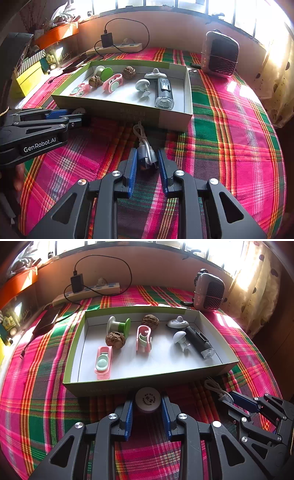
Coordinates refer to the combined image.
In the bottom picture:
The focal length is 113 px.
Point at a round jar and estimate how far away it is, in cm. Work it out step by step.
Location: (148, 399)
Opposite edges: (148, 386), (148, 413)
Apparent size = 413 - 386 = 27 px
Physical size ~ 2.7 cm
Depth = focal length * physical size / apparent size = 113 * 2.7 / 27 = 11.3 cm
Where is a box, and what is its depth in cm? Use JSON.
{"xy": [147, 386], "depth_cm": 12.2}
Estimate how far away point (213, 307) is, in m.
0.292
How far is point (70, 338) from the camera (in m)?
0.171
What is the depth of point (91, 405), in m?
0.115
